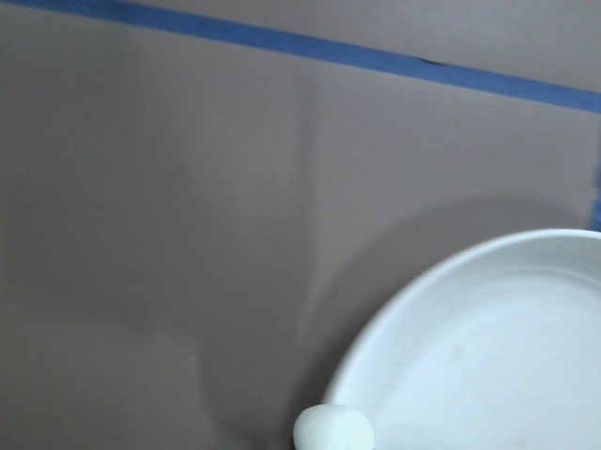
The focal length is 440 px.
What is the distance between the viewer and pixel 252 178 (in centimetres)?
19.5

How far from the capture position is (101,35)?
188mm

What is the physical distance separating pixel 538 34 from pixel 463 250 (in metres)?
0.112

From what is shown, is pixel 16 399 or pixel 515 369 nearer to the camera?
pixel 16 399

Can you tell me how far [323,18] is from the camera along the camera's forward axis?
20.0cm

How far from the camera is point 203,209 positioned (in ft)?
0.634

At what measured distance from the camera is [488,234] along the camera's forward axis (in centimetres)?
20.7

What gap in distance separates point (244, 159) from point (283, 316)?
0.072 meters

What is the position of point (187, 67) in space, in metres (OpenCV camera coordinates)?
(-0.050, -0.071, 0.193)

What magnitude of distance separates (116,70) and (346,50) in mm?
102

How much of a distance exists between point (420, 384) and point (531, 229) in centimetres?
9.1

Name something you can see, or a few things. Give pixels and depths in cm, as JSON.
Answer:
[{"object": "bun", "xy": [332, 430], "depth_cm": 14.8}]

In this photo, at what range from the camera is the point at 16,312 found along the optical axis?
187 millimetres

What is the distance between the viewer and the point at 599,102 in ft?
0.702

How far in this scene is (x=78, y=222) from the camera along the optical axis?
0.613 ft

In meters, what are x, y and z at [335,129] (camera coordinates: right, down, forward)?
(0.016, -0.045, 0.200)
